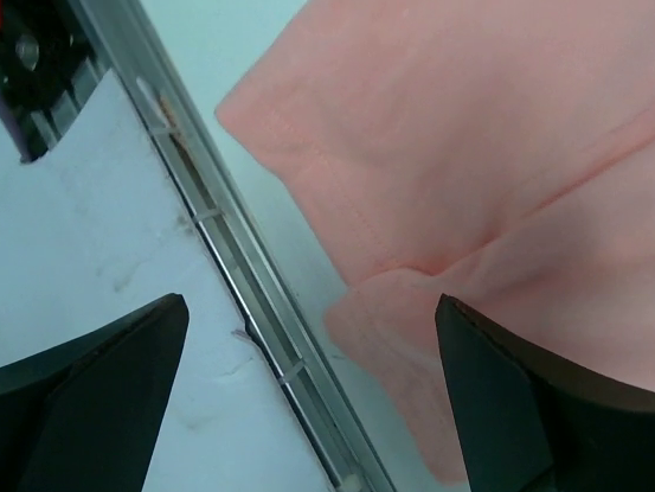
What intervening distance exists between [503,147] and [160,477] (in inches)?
11.79

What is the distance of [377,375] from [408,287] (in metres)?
0.05

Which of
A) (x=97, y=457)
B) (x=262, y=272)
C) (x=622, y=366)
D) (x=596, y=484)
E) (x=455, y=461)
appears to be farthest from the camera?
(x=262, y=272)

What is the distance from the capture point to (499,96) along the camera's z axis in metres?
0.16

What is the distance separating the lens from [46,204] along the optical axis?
31.0 cm

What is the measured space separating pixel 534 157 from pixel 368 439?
0.15m

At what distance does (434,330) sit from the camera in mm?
175

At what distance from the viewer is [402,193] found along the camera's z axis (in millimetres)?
187

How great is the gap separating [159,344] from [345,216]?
0.10m

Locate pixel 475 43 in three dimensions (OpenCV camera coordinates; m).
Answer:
(0.052, -0.071, 0.162)

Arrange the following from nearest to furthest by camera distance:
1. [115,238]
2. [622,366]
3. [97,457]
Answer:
[97,457] → [622,366] → [115,238]

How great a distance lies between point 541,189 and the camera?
161 mm

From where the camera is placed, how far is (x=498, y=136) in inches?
6.49

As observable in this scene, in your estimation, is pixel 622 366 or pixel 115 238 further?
pixel 115 238

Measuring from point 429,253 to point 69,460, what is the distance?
138mm

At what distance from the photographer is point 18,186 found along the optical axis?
0.33 meters

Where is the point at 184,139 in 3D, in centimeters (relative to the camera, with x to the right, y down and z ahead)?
(-7.4, -5.5, 24.1)

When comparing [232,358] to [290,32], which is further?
[232,358]

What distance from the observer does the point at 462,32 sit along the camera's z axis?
0.537 ft

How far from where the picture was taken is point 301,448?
23.7 centimetres

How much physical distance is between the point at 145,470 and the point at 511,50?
0.558ft

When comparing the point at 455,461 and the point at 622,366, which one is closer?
the point at 622,366

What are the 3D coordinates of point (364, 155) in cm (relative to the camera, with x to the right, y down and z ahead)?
(1.5, -3.7, 19.2)
